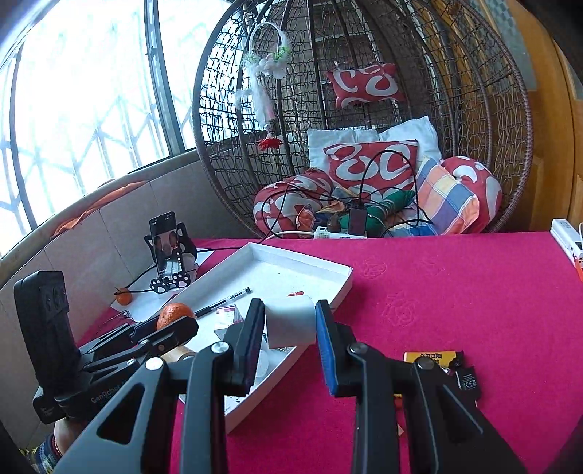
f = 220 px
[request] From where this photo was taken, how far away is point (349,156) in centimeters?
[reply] 80.1 cm
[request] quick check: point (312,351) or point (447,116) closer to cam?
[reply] point (312,351)
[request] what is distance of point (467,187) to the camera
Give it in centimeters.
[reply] 37.2 cm
